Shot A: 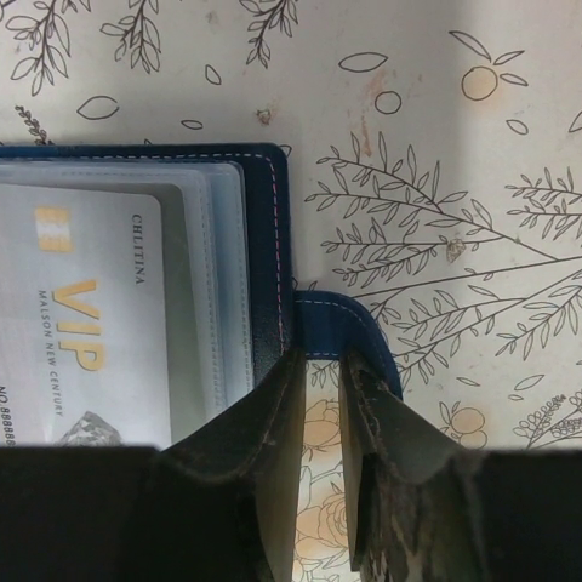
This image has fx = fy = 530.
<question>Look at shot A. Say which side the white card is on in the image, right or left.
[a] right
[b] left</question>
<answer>b</answer>
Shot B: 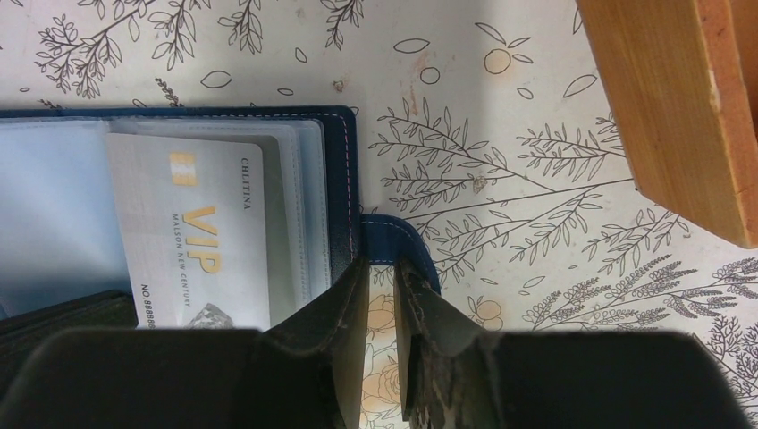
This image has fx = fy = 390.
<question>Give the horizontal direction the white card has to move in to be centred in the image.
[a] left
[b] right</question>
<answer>b</answer>
